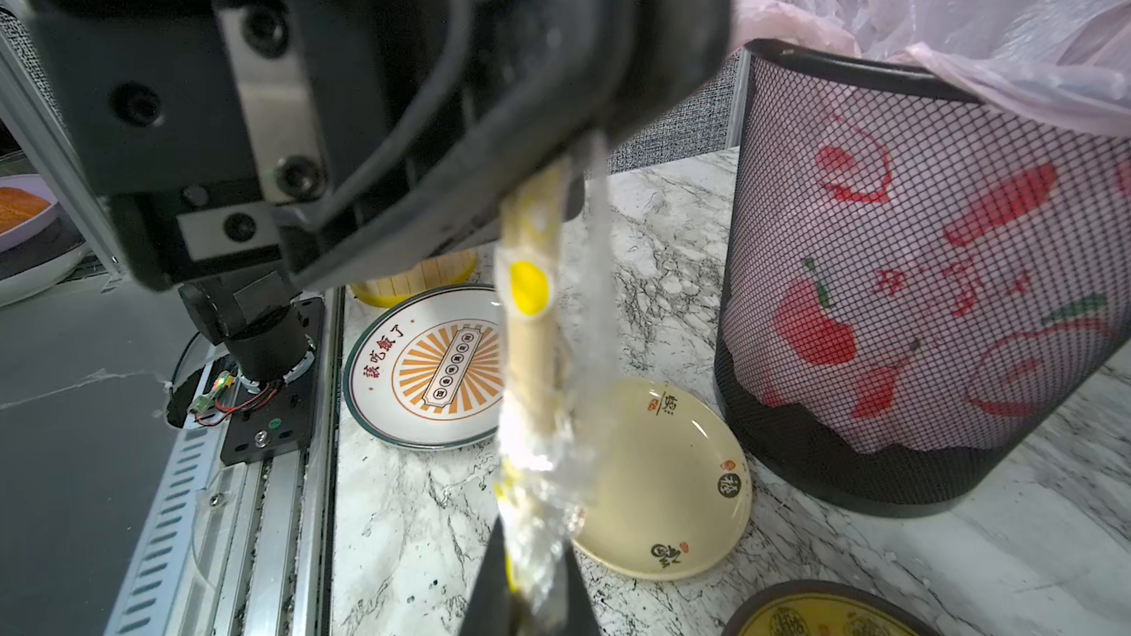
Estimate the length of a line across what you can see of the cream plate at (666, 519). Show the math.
Physical size ≈ 13.8 cm
Opposite edges: (648, 579), (696, 398)
Apparent size = √((696 - 648)² + (579 - 398)²) = 187 px
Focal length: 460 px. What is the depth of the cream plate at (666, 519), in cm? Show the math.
Distance from the camera = focal length · physical size / apparent size = 460 · 13.8 / 187 = 33.9 cm
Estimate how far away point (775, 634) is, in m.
0.259
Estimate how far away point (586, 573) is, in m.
0.300
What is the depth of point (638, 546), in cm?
30.6
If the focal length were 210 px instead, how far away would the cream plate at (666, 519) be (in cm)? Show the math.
Distance from the camera = focal length · physical size / apparent size = 210 · 13.8 / 187 = 15.5 cm
